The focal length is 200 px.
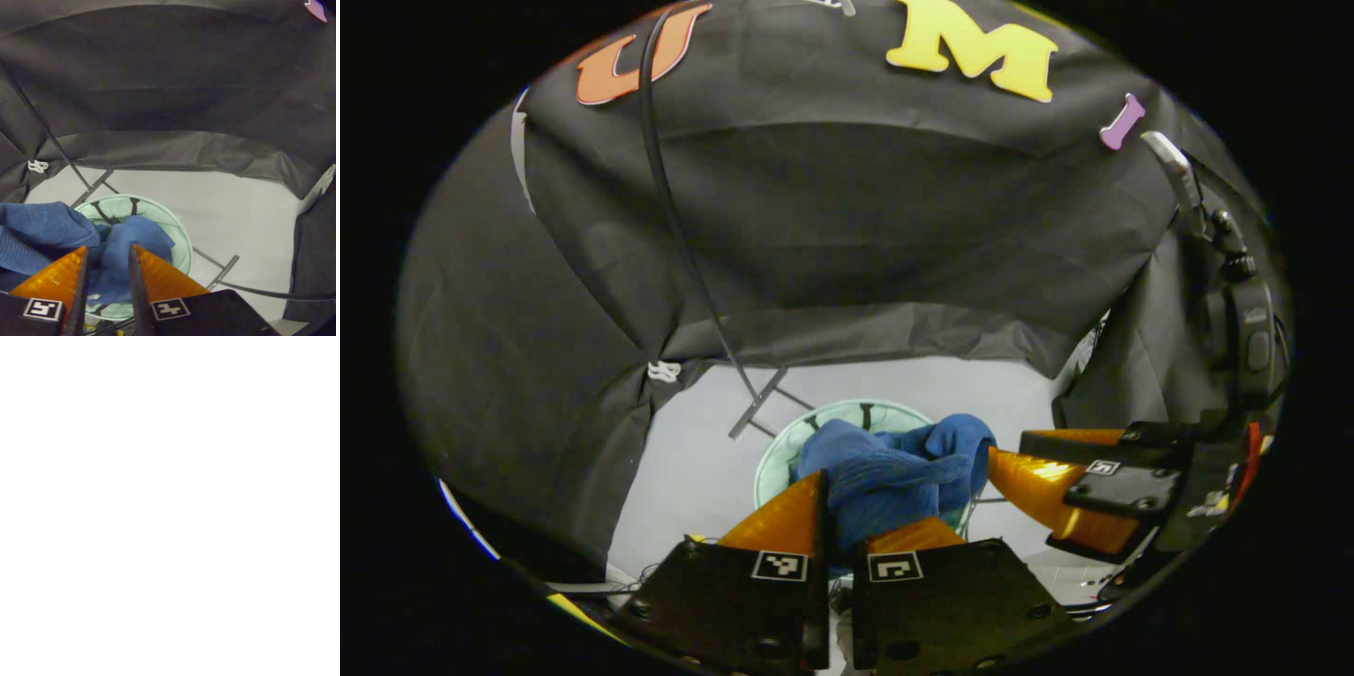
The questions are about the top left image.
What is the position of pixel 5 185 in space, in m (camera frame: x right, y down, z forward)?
(-0.903, 0.110, 0.836)

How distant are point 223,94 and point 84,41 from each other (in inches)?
19.61

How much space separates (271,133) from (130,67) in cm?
67.1

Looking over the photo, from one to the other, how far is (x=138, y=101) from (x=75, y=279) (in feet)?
2.324

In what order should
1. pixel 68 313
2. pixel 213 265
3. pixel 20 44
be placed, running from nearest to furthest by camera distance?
pixel 68 313, pixel 20 44, pixel 213 265

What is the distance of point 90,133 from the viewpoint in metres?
0.842

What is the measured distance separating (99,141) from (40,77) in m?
0.430

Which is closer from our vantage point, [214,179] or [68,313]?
[68,313]

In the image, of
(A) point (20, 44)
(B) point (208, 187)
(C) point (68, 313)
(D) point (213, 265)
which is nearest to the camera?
(C) point (68, 313)

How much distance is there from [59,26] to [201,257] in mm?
1031

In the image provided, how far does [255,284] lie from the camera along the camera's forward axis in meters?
0.611

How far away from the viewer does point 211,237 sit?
30.33 inches

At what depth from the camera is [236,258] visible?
693 millimetres

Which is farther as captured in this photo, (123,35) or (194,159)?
(194,159)

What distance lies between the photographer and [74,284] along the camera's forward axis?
0.258 ft

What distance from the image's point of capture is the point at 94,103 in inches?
27.03

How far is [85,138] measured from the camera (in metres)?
0.837

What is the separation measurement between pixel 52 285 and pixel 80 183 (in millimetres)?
942

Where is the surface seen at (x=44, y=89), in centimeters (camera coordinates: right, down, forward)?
(-44.6, -35.6, 59.5)

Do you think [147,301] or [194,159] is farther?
[194,159]

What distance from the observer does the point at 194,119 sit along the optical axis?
0.778 m

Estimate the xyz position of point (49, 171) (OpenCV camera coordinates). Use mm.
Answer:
(-659, 25, 971)

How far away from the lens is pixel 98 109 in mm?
723
